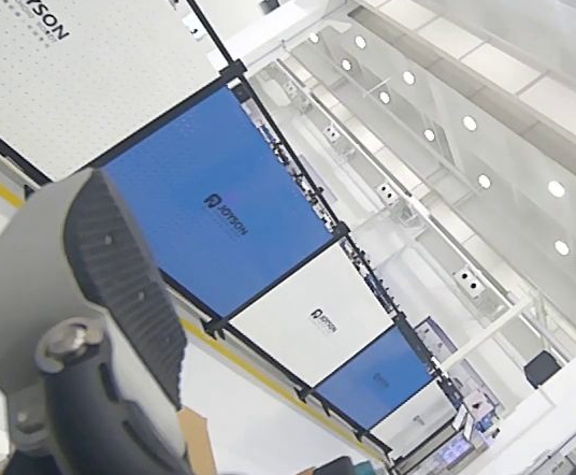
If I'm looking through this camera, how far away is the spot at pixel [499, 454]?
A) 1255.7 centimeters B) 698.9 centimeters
B) 698.9 centimeters
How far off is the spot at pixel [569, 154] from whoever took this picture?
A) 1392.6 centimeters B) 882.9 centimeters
B) 882.9 centimeters
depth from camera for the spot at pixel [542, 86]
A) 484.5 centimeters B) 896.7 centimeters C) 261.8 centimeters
B) 896.7 centimeters
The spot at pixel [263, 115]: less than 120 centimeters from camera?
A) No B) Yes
A) No
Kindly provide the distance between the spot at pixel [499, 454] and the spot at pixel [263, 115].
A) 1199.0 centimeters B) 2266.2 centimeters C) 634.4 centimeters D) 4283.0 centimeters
C) 634.4 centimeters
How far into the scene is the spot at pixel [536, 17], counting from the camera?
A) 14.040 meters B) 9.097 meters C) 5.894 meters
B) 9.097 meters
